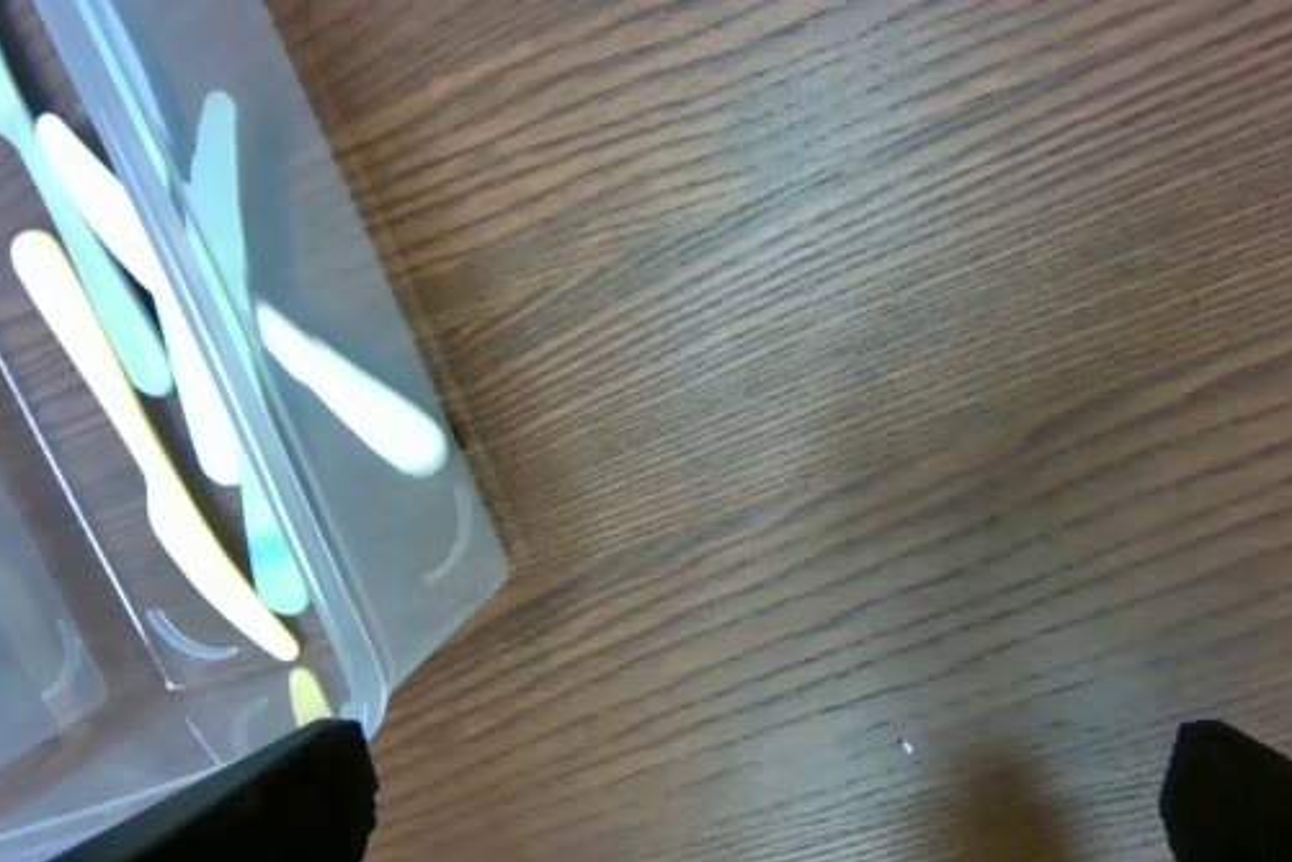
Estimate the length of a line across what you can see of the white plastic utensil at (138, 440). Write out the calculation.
Actual span ≈ 16.7 cm
Edges: (17, 239), (261, 646)
Span in pixels = √((261 - 17)² + (646 - 239)²) = 475 px
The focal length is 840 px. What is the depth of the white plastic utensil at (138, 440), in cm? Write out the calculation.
Distance from the camera = focal length × actual span / span in pixels = 840 × 16.7 / 475 = 29.5 cm
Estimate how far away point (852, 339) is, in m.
0.26
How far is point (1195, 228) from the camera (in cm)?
23.5
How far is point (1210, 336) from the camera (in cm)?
24.0
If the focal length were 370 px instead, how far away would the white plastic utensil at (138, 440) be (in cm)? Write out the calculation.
Distance from the camera = focal length × actual span / span in pixels = 370 × 16.7 / 475 = 13.0 cm
